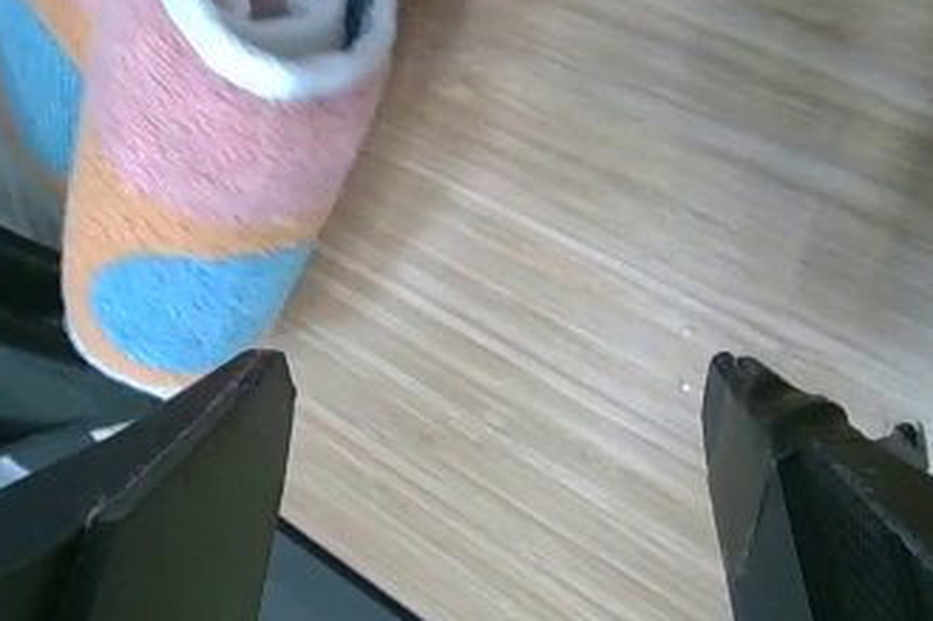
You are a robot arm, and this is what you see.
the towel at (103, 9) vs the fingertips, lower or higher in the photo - higher
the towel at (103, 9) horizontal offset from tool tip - left: 6.0 centimeters
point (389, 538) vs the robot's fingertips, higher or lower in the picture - lower
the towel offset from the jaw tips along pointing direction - 5.2 centimeters
